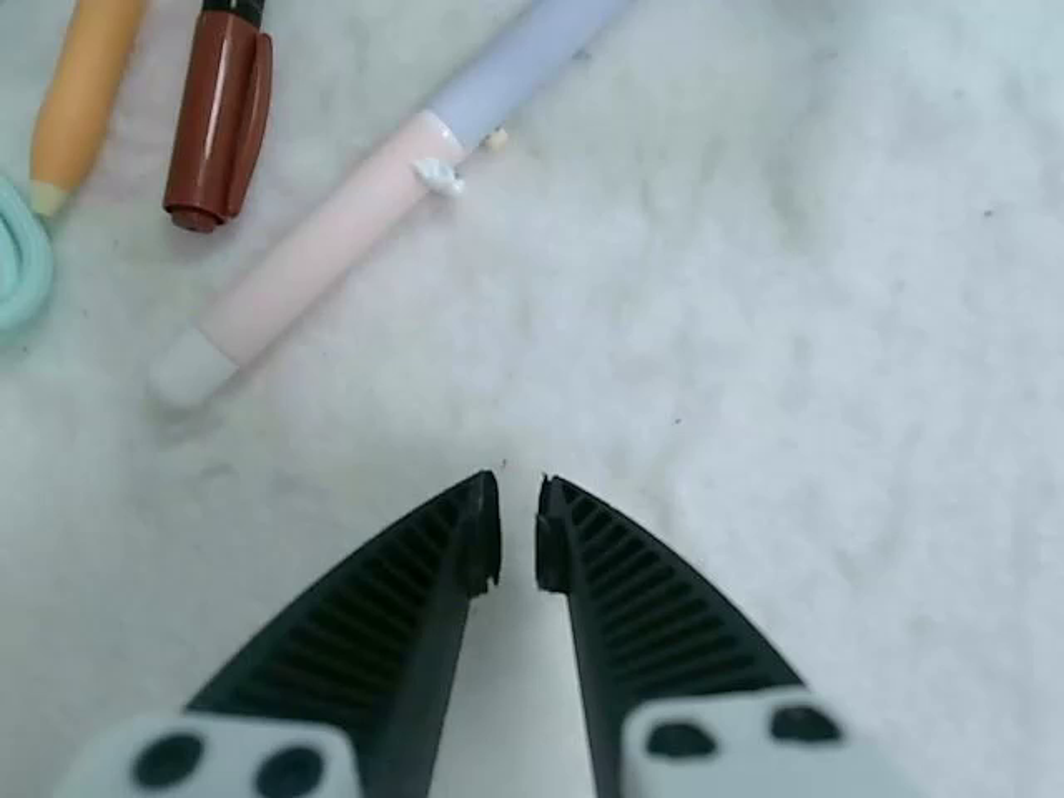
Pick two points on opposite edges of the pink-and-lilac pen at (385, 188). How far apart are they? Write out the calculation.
True size ≈ 1.3 cm
Opposite edges: (363, 164), (407, 211)
Size in pixels = sqrt((407 - 363)^2 + (211 - 164)^2) = 64 px
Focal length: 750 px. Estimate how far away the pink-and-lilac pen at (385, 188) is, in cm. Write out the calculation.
Depth = focal length * true size / size in pixels = 750 * 1.3 / 64 = 15.2 cm
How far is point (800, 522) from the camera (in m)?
0.165
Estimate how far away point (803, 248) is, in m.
0.169
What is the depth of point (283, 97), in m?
0.173
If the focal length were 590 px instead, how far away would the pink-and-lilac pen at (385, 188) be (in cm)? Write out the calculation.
Depth = focal length * true size / size in pixels = 590 * 1.3 / 64 = 12.0 cm
